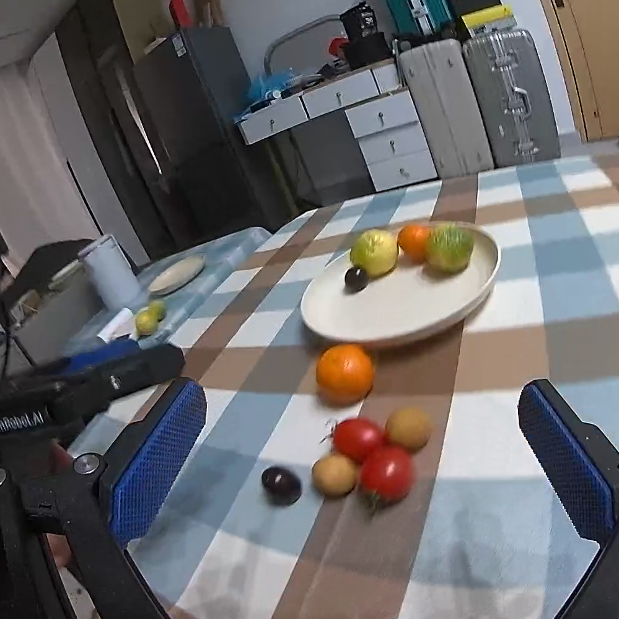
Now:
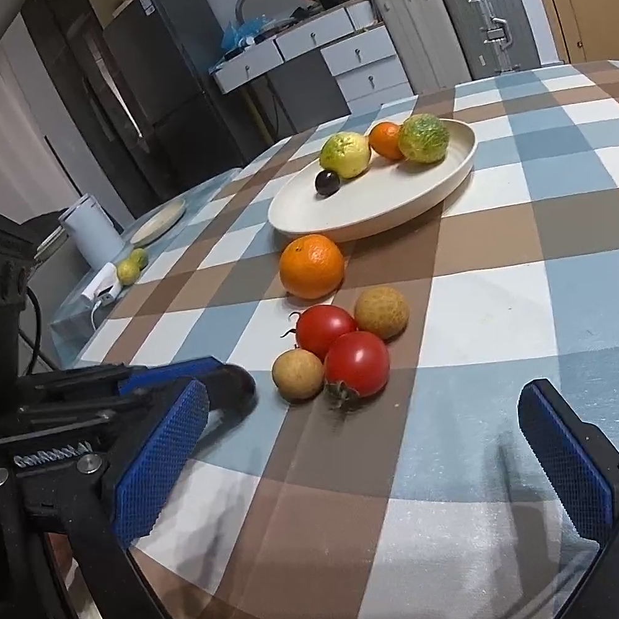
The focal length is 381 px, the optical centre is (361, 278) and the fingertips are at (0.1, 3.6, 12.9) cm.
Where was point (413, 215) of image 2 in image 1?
[438, 330]
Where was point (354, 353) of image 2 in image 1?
[386, 466]
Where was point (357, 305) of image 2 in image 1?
[388, 425]
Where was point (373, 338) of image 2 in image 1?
[401, 453]
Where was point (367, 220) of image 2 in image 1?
[397, 336]
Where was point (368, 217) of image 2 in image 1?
[399, 333]
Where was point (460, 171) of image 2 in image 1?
[484, 291]
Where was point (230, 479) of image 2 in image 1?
[270, 555]
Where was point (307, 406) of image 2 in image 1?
[340, 501]
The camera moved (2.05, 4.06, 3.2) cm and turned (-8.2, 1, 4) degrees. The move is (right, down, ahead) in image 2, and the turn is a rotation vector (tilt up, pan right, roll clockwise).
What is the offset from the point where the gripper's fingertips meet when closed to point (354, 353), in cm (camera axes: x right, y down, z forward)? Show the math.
In image 1: (386, 466)
Lens distortion: too large to triangulate
Depth by eye: about 17.2 cm
Right of the camera = (x - centre x) * depth / focal length = (354 - 361) * 17.2 / 381 = -0.3 cm
Down from the camera = (y - centre y) * depth / focal length = (353 - 278) * 17.2 / 381 = 3.4 cm
From the fingertips = (right, down, depth) - fingertips = (-0.3, 3.4, 17.2) - (0.1, 3.6, 12.9) = (-0.4, -0.2, 4.3) cm
Would closing now pinch that exact spot? no
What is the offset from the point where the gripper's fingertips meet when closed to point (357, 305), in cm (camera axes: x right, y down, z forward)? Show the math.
In image 1: (388, 425)
Lens distortion: too large to triangulate
Depth by eye: about 20.3 cm
Right of the camera = (x - centre x) * depth / focal length = (357 - 361) * 20.3 / 381 = -0.2 cm
Down from the camera = (y - centre y) * depth / focal length = (305 - 278) * 20.3 / 381 = 1.4 cm
From the fingertips = (right, down, depth) - fingertips = (-0.2, 1.4, 20.3) - (0.1, 3.6, 12.9) = (-0.3, -2.2, 7.4) cm
Would closing now pinch that exact spot? no
